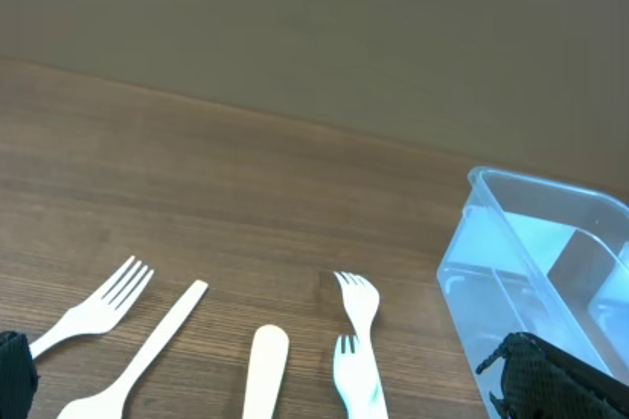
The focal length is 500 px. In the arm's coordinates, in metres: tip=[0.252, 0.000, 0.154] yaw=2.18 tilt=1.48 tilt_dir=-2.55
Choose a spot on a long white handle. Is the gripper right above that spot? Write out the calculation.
Long white handle: at (180, 311)
Where the gripper would land: below the image
Error right in the image ≈ -0.020 m
Error up in the image ≈ 0.166 m
Image right, in the arm's axes = (cos(yaw), sin(yaw)) = (cos(2.18), sin(2.18)) = (-0.572, 0.820)
Image up, in the arm's axes = (-sin(yaw), cos(yaw)) = (-0.820, -0.572)
Move = error right × image right + error up × image up = -0.020 × (-0.572, 0.820) + 0.166 × (-0.820, -0.572) = (-0.125, -0.111) m
Target = tip + move = (0.252, 0.000) + (-0.125, -0.111) = (0.127, -0.111) m
Distance to move = √((-0.125)² + (-0.111)²) = 0.167 m
Lined up (within 0.02 m)? 0.167 ≥ 0.02, so no
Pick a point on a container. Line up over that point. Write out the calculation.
Container: at (562, 271)
Where the gripper would land: below the image
Error right in the image ≈ 0.288 m
Error up in the image ≈ 0.255 m
Image right, in the arm's axes = (cos(yaw), sin(yaw)) = (cos(2.18), sin(2.18)) = (-0.572, 0.820)
Image up, in the arm's axes = (-sin(yaw), cos(yaw)) = (-0.820, -0.572)
Move = error right × image right + error up × image up = 0.288 × (-0.572, 0.820) + 0.255 × (-0.820, -0.572) = (-0.374, 0.090) m
Target = tip + move = (0.252, 0.000) + (-0.374, 0.090) = (-0.122, 0.090) m
Distance to move = √((-0.374)² + 0.090²) = 0.385 m
Lined up before the move (within 0.02 m)? 0.385 ≥ 0.02, so no
